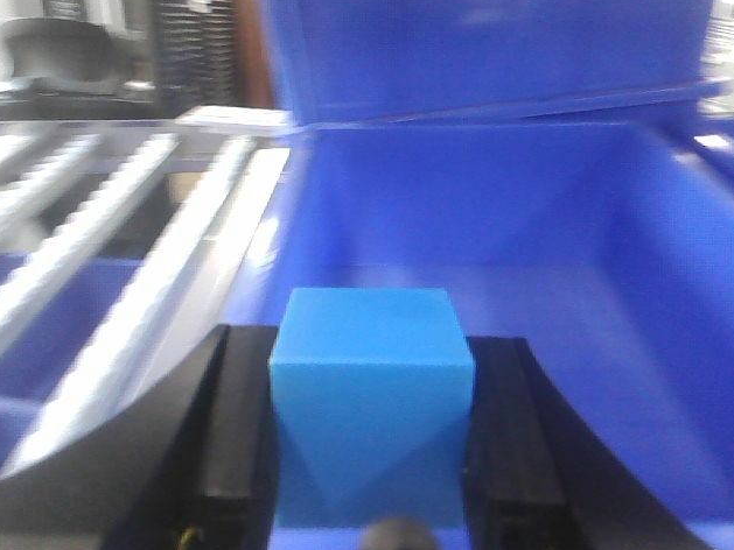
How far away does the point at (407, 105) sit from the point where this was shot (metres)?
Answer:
0.601 metres
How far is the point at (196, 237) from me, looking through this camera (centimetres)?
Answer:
76.8 centimetres
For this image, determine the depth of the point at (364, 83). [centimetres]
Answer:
59.0 centimetres
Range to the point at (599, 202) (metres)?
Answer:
0.609 metres
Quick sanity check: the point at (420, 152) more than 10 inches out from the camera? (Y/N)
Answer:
Y
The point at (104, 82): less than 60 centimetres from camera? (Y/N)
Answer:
N
